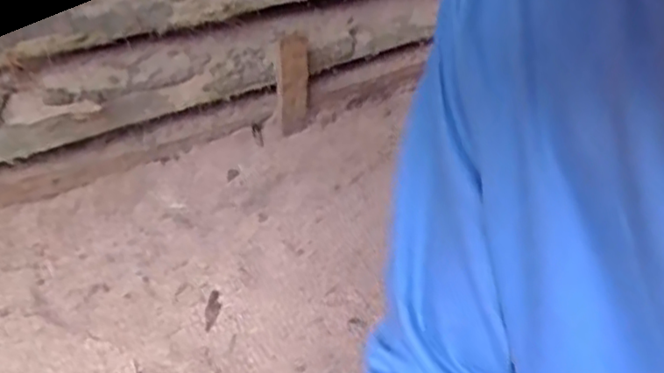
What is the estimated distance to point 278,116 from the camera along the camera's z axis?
1155 mm

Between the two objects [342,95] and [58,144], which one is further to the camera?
[342,95]

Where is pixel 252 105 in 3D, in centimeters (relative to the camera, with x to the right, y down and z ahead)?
(-12.9, -13.1, 112.7)

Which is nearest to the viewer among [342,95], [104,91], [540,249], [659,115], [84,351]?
[659,115]

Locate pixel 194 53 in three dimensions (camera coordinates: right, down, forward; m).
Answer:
(-0.206, -0.199, 1.039)

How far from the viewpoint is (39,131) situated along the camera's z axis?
925 millimetres

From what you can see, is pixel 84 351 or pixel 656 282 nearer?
pixel 656 282

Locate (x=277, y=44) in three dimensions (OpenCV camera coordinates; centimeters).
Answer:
(-8.8, -22.8, 111.4)

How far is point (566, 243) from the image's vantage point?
0.963 feet

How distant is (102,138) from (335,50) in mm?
414

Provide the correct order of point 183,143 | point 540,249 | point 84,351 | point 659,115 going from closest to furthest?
point 659,115, point 540,249, point 84,351, point 183,143

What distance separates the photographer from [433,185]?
0.35m

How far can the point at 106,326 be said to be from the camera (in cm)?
89.8

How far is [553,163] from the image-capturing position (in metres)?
0.28

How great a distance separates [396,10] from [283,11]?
245 mm

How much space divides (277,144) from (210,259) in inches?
10.19

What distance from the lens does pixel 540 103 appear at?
278mm

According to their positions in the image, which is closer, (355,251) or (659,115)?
(659,115)

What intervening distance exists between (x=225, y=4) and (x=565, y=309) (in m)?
0.86

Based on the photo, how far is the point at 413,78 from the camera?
1.34 meters

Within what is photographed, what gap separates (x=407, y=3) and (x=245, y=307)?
0.67m

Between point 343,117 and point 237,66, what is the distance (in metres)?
0.23

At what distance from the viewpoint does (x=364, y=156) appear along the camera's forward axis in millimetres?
1220
